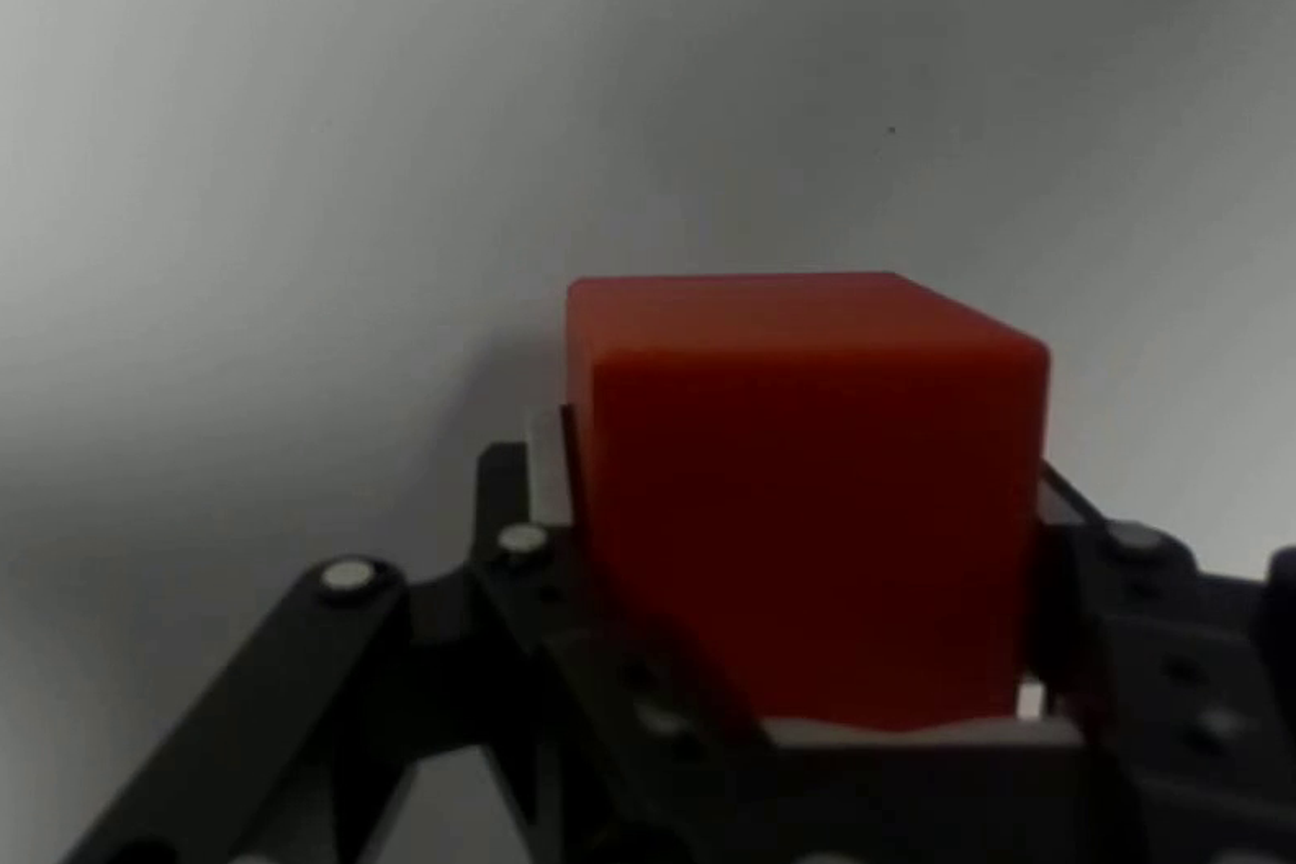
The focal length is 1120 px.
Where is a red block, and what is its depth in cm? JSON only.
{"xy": [807, 409], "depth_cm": 12.7}
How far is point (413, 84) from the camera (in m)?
0.212
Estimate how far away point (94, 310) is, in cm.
22.0
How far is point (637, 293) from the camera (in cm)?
16.5
